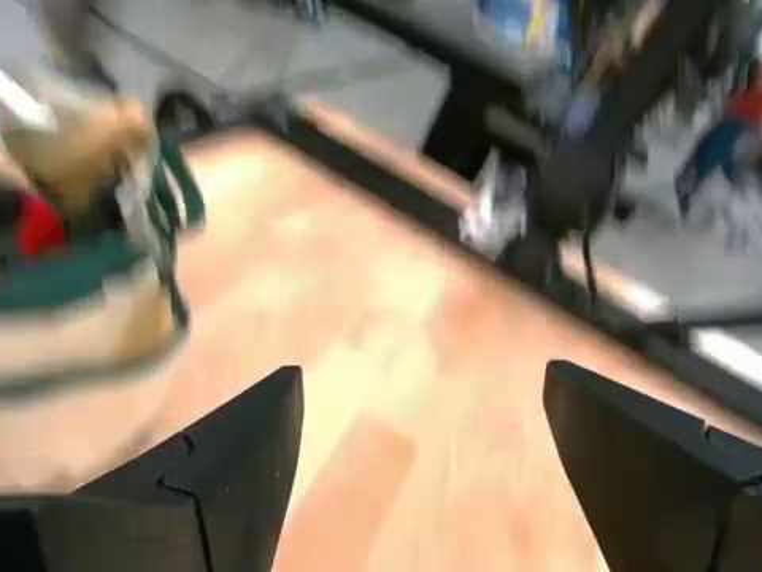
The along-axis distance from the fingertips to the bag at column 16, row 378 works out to 6.1 cm.
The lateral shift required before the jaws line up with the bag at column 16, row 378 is 13.5 cm to the left.
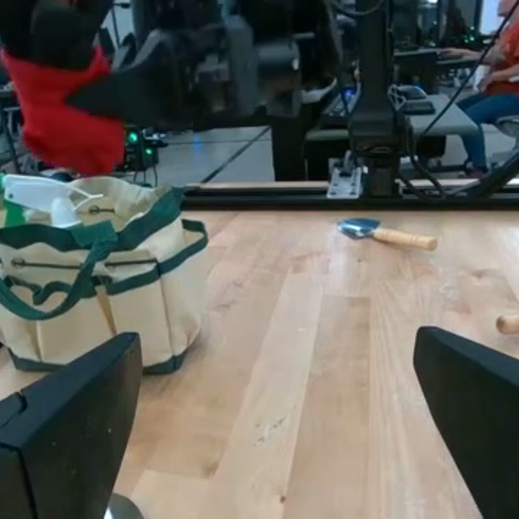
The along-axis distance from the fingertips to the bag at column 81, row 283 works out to 19.4 cm.
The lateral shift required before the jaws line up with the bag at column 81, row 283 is 11.2 cm to the left.
